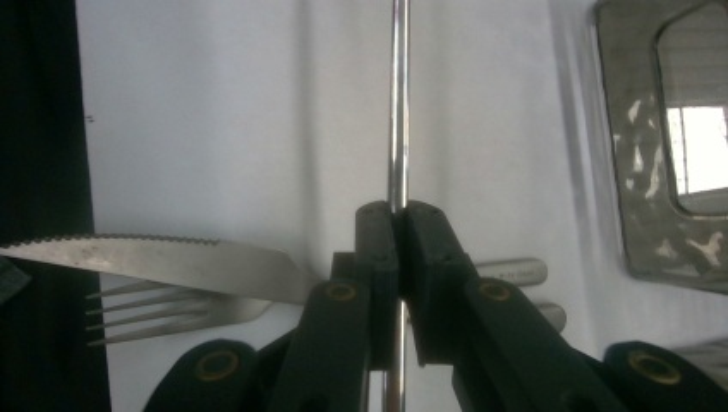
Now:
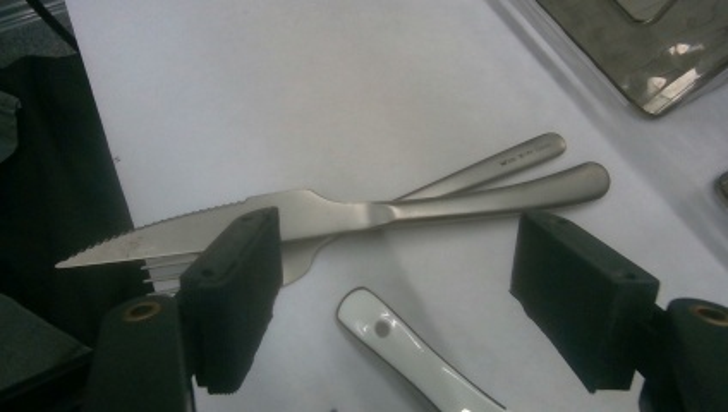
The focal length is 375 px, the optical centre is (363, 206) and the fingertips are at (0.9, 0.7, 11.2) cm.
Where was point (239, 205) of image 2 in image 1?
[210, 245]
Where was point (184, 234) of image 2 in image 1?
[144, 258]
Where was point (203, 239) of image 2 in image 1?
[163, 269]
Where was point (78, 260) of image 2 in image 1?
[20, 251]
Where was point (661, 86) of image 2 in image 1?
[663, 260]
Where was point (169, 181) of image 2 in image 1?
[143, 170]
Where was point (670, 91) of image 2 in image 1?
[666, 268]
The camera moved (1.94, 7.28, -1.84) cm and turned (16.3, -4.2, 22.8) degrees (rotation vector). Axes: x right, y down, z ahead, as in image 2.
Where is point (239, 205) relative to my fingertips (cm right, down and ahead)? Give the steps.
In image 1: (210, 245)
Lens distortion: small
With the camera's turn undone = (210, 245) rotated by (-16.3, 4.2, -22.8) degrees = (278, 411)
Shift in y = 411 − 205 = 206 px
Pixels from centre = 411 − 206 = 205 px
Depth = (focal length × move down − pixels from centre × move ahead) ÷ shift = (375 × 7.28 − 205 × (-1.84)) ÷ 206 = (2730 − (-377.2)) ÷ 206 = 3107.2 ÷ 206 = 15.1 cm
Right of the camera = (x − centre x) × depth ÷ focal length = (239 − 363) × 15.1 ÷ 375 = -5.0 cm
Down from the camera = (y − centre y) × depth ÷ focal length = (205 − 206) × 15.1 ÷ 375 = 0.0 cm
Offset = (right, down, depth) − fingertips = (-5.0, 0.0, 15.1) − (0.9, 0.7, 11.2) = (-5.9, -0.7, 3.9) cm
If I closed now, would that point be between the fingertips? no
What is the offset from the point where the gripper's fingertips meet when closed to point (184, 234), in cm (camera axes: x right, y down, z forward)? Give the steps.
In image 1: (144, 258)
Lens distortion: small
With the camera's turn undone = (144, 258) rotated by (-16.3, 4.2, -22.8) degrees = (217, 453)
Shift in y = 453 − 234 = 219 px
Pixels from centre = 453 − 206 = 247 px
Depth = (focal length × move down − pixels from centre × move ahead) ÷ shift = (375 × 7.28 − 247 × (-1.84)) ÷ 219 = (2730 − (-454.48)) ÷ 219 = 3184.48 ÷ 219 = 14.5 cm
Right of the camera = (x − centre x) × depth ÷ focal length = (184 − 363) × 14.5 ÷ 375 = -6.9 cm
Down from the camera = (y − centre y) × depth ÷ focal length = (234 − 206) × 14.5 ÷ 375 = 1.1 cm
Offset = (right, down, depth) − fingertips = (-6.9, 1.1, 14.5) − (0.9, 0.7, 11.2) = (-7.8, 0.4, 3.3) cm
If I closed now, would that point be between the fingertips? no
